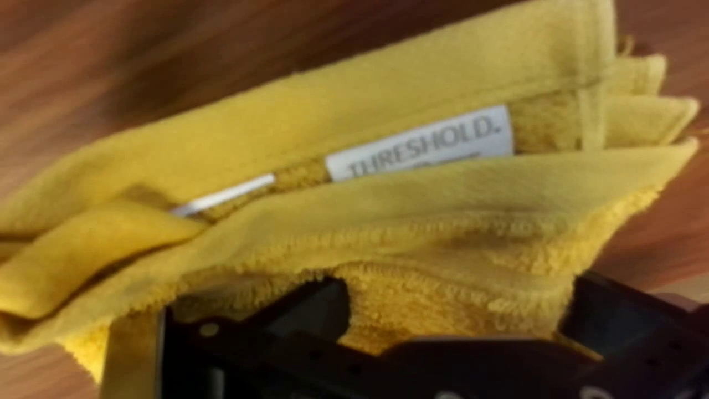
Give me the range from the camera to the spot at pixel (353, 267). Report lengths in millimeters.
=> ~120mm
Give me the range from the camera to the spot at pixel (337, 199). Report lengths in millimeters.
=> ~112mm
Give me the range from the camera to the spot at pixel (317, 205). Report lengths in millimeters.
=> ~113mm
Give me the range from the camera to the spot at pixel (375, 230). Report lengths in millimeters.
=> ~113mm
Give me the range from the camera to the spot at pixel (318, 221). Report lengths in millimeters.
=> ~113mm
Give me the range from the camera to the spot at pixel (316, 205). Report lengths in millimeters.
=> ~113mm
